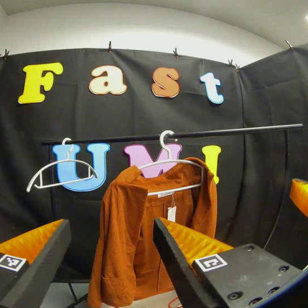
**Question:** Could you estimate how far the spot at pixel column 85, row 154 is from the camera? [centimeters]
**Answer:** 94.8 cm

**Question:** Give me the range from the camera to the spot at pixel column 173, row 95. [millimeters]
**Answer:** 1159 mm

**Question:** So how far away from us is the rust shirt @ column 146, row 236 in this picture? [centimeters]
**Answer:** 50.0 cm

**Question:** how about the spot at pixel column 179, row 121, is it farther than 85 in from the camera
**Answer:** no

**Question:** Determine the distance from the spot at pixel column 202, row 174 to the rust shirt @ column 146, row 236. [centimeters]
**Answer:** 27.7 cm

